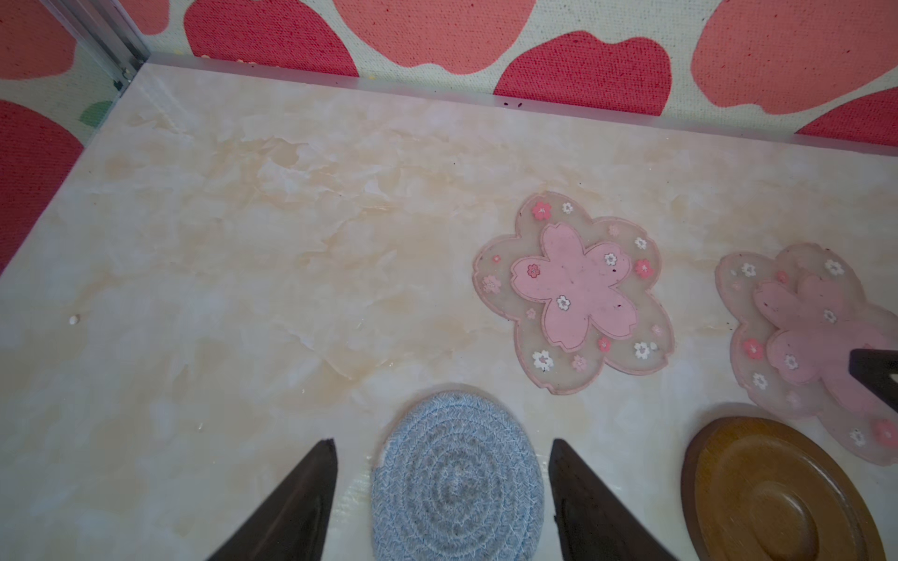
My fingers need to get to the grey coaster at (456,480). Left or right, up or down, forward or back, by how much each, in meters? No need to be exact. 0.01 metres to the right, 0.11 metres down and 0.06 metres forward.
